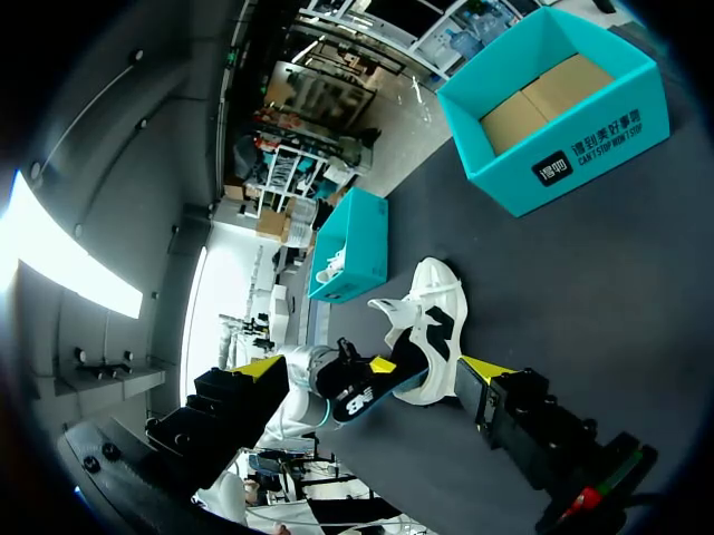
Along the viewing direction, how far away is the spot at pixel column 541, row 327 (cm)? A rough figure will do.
27 cm from the camera.

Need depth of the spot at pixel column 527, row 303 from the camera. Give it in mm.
303 mm, roughly.

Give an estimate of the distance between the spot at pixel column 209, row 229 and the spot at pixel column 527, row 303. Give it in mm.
Just about 5669 mm.

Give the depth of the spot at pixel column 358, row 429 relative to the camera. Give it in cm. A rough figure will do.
Roughly 63 cm from the viewpoint.

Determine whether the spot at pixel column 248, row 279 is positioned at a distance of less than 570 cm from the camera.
Yes

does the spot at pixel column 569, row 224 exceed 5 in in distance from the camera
Yes

